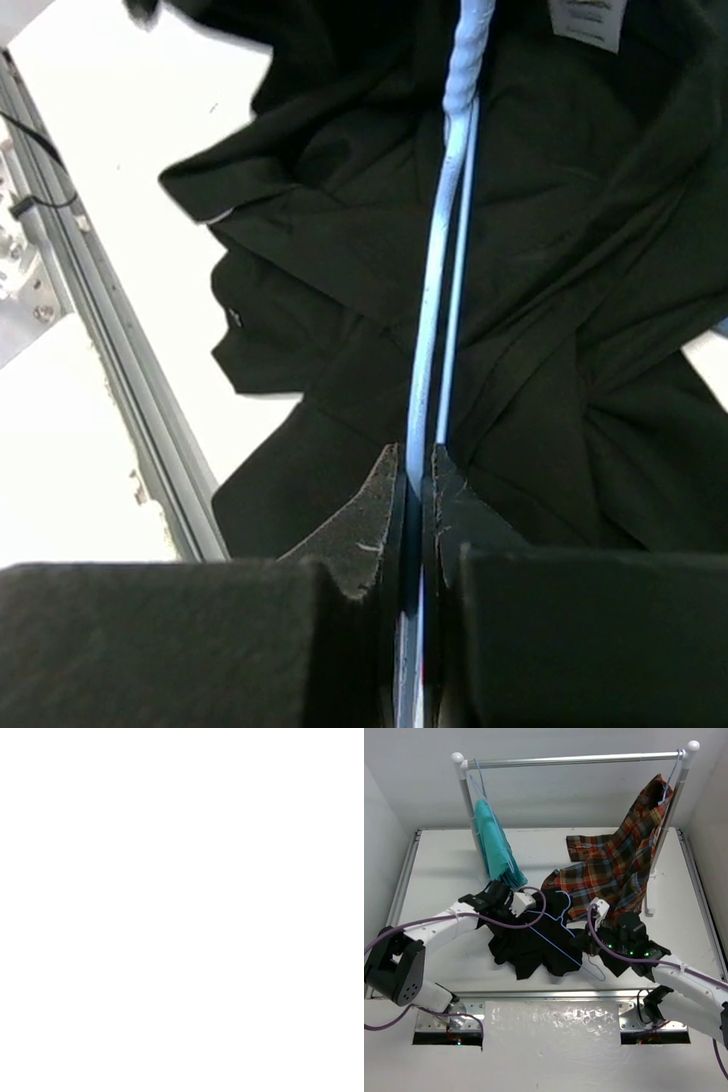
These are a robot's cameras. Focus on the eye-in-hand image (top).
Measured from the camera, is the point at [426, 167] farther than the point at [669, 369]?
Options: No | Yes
Yes

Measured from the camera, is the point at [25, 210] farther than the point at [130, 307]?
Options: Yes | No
Yes

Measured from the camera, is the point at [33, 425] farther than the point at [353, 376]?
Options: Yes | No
Yes

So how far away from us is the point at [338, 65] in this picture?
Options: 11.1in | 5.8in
11.1in

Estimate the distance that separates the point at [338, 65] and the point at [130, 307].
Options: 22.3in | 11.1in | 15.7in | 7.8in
7.8in

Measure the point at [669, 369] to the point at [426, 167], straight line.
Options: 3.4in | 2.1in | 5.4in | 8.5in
5.4in

